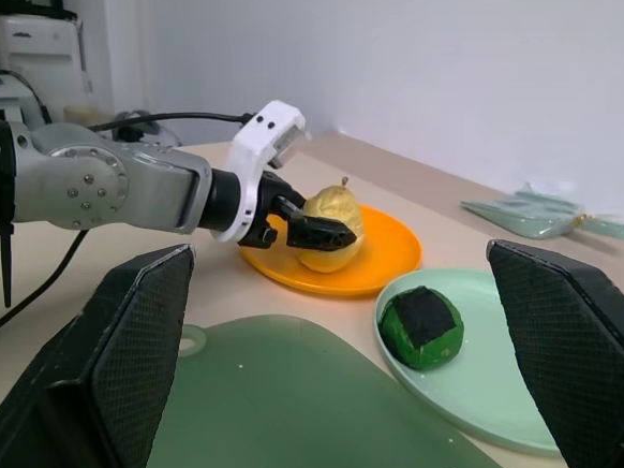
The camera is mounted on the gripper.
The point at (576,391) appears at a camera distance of 7.0 centimeters.
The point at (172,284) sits 8.5 centimeters from the camera.
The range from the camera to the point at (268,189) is 35.3 centimeters.
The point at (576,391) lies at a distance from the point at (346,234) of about 31.6 centimeters.
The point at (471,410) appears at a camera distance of 28.5 centimeters.
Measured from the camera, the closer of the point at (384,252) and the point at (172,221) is the point at (172,221).
